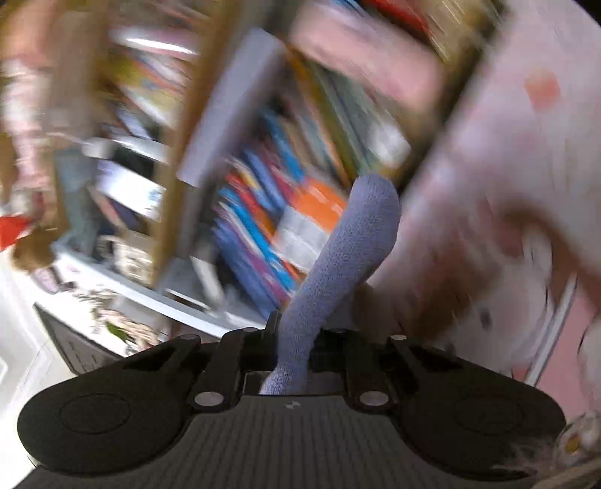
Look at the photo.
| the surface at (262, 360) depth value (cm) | 9 |
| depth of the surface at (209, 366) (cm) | 7 |
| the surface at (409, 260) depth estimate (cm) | 28 |
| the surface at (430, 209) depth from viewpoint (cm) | 27 |
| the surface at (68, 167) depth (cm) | 38 |
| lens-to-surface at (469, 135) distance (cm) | 23 |
